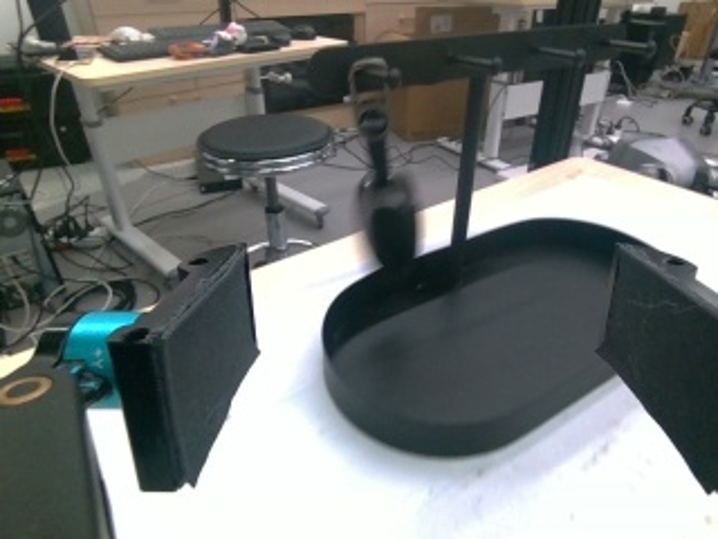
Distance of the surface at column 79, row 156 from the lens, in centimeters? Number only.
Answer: 233
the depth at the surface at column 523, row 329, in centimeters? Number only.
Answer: 36
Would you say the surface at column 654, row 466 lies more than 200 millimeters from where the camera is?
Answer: Yep
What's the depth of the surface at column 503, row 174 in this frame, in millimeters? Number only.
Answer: 2280
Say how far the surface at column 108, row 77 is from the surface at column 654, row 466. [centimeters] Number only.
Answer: 125
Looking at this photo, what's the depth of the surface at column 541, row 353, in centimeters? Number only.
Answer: 34
